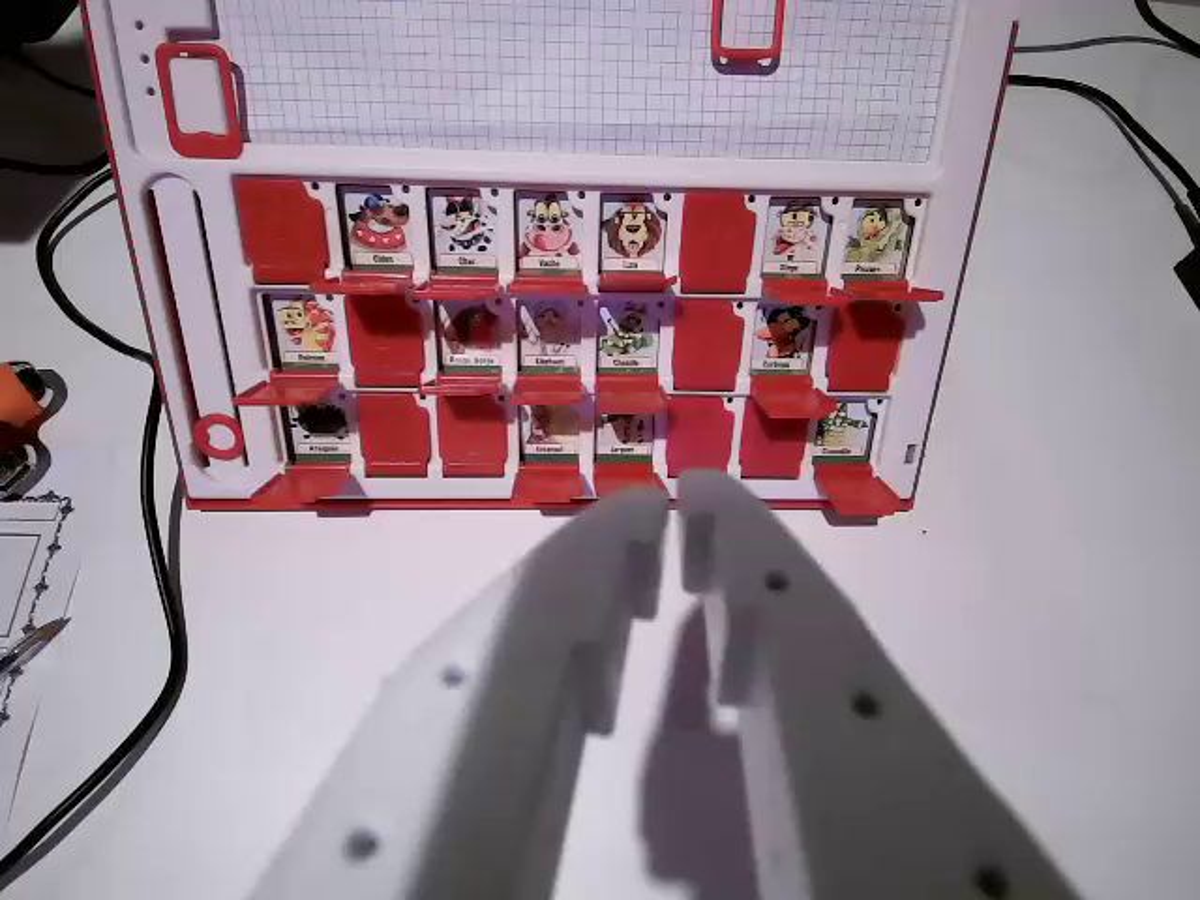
Point to a grid panel.
(563, 75)
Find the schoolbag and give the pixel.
No schoolbag in view, so I can't say.
